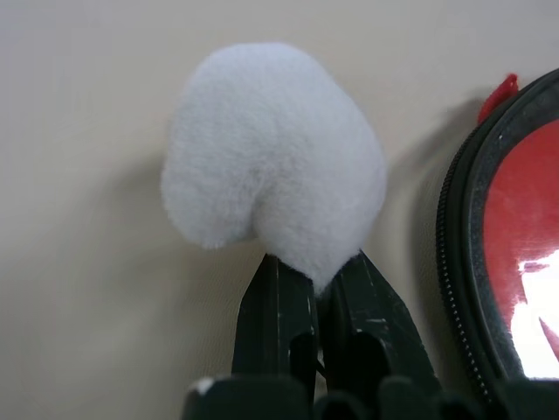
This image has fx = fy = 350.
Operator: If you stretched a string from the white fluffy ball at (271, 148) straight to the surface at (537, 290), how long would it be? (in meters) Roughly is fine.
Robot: 0.10
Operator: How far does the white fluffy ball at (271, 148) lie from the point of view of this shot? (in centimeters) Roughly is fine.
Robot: 7
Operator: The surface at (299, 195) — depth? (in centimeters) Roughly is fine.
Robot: 7
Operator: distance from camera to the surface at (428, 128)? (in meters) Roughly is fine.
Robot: 0.15
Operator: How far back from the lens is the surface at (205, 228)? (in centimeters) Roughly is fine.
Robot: 7
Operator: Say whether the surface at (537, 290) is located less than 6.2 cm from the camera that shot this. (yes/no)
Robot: No.
